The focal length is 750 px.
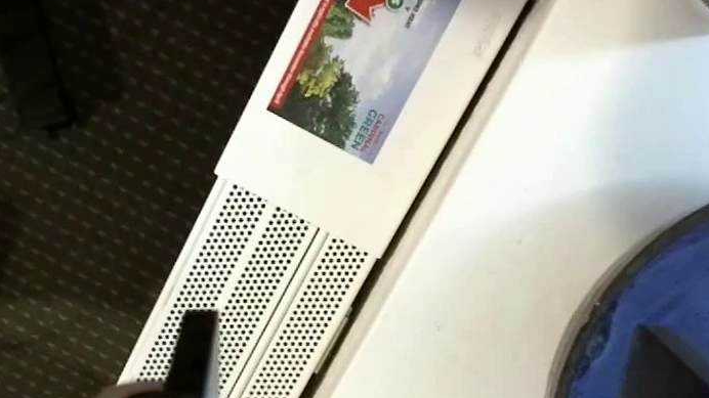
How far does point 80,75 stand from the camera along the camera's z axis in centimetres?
108.8

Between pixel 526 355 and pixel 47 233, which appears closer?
pixel 526 355

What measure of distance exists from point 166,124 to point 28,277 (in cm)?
33.0

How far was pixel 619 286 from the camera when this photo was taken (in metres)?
0.268

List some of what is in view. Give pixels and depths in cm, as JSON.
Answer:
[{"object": "perforated white radiator", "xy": [292, 315], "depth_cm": 48.3}]

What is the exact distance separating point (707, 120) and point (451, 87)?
180 millimetres

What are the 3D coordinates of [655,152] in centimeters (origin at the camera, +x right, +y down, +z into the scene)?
(11.6, -1.7, 30.5)

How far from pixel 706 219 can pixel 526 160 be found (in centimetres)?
6.7

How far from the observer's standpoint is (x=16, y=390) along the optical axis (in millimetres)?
1160

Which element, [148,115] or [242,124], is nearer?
[242,124]

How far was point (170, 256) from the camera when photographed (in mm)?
1128

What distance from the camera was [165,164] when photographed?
3.630 feet

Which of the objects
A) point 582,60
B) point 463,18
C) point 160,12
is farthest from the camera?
point 160,12

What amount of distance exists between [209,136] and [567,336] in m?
0.856

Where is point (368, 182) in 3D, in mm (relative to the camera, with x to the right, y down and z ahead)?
(8, -10, 471)

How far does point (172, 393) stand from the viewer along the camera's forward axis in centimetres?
11.6

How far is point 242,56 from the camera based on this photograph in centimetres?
108.4

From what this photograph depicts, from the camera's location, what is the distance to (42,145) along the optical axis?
1.103m
